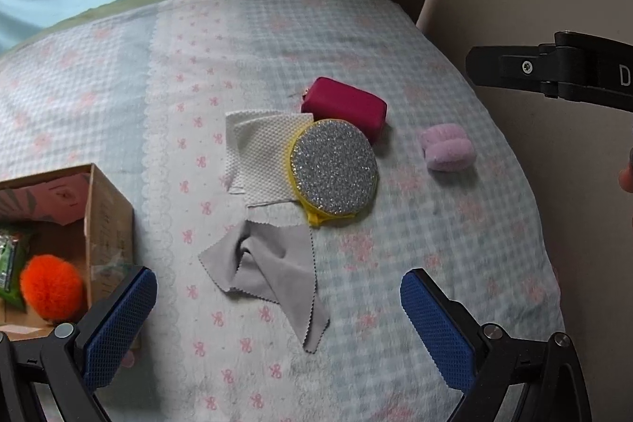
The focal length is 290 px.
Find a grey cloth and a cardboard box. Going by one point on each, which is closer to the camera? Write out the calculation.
Grey cloth: at (275, 271), depth ~ 28.4 cm
Cardboard box: at (110, 219), depth ~ 24.6 cm
Compare the depths: 24.6 < 28.4
Closer: cardboard box
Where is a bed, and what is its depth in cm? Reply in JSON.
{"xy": [101, 96], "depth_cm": 38.8}
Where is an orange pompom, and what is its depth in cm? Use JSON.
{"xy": [51, 285], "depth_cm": 21.2}
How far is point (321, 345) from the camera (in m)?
0.257
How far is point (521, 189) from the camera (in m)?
0.328
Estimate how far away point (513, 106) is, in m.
0.463
